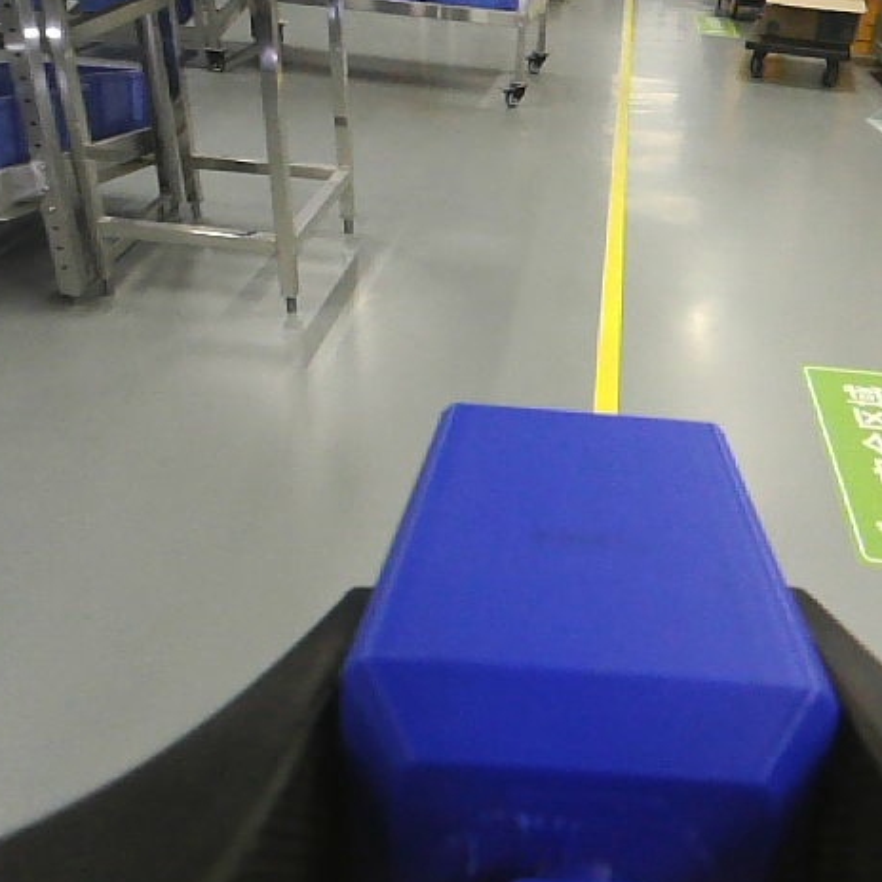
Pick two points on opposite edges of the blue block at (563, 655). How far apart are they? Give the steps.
Real size ≈ 4.6 cm
Endpoints: (348, 655), (818, 655)
Size in the image = 818 − 348 = 470 px
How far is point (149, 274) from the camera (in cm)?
248.3
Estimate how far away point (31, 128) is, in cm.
208.5
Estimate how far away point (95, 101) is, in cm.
257.6
